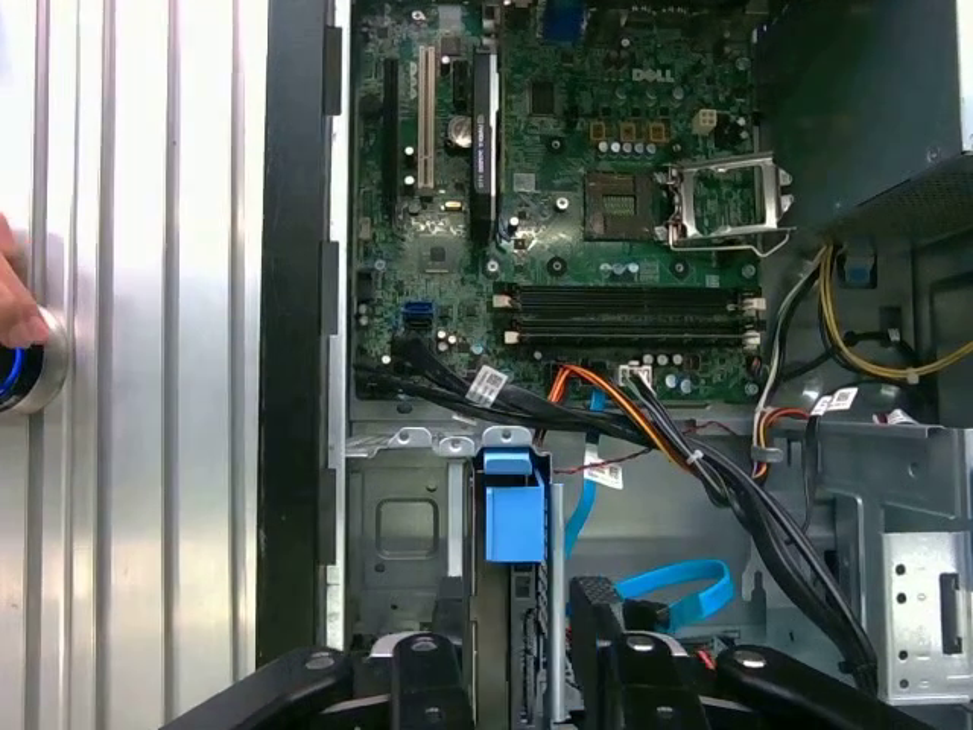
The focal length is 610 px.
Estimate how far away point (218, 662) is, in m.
0.358
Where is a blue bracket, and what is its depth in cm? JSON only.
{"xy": [514, 508], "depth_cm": 21.3}
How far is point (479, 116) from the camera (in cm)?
29.4
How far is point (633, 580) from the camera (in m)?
0.259
